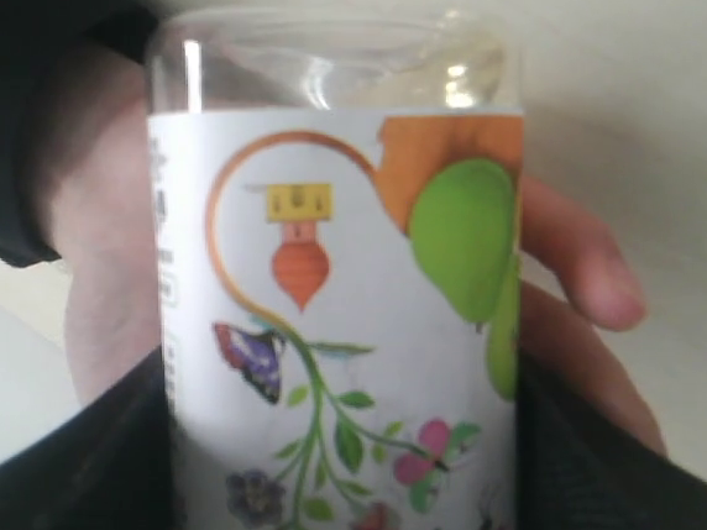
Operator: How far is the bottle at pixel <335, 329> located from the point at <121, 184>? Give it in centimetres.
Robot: 10.5 centimetres
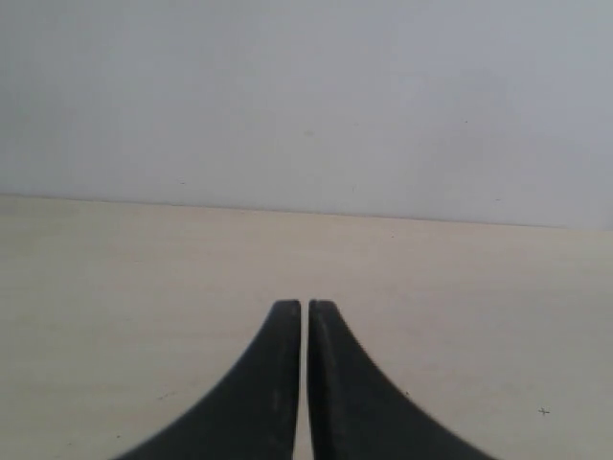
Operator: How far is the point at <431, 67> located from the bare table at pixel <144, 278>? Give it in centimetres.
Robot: 45.5 centimetres
